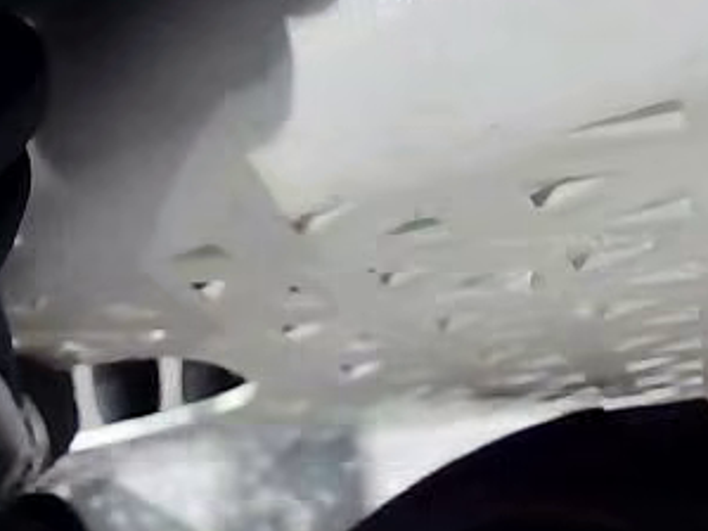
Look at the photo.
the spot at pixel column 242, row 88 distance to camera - 69 millimetres
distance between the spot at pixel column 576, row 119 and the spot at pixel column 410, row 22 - 21 millimetres
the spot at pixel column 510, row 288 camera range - 109 millimetres
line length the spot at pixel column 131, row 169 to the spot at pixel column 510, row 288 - 59 millimetres
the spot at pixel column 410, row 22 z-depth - 68 millimetres
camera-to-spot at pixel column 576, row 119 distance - 78 millimetres
